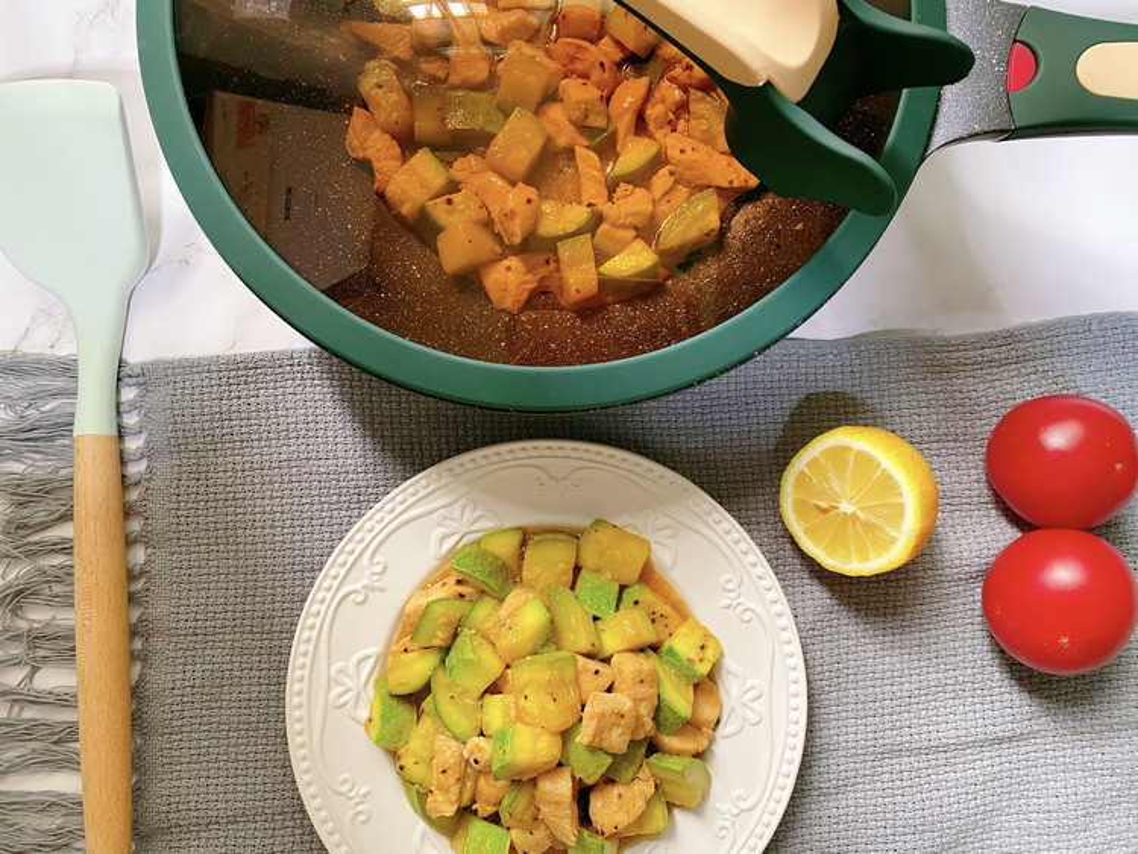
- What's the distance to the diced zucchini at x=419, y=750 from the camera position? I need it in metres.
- 0.533 metres
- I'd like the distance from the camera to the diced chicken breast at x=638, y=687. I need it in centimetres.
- 52.2 centimetres
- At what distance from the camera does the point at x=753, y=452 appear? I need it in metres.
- 0.569 metres
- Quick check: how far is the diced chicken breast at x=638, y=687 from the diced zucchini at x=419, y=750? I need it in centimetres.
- 8.5 centimetres
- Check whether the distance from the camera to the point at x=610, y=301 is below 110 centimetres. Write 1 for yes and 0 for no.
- 1
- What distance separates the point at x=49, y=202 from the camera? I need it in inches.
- 22.0 inches
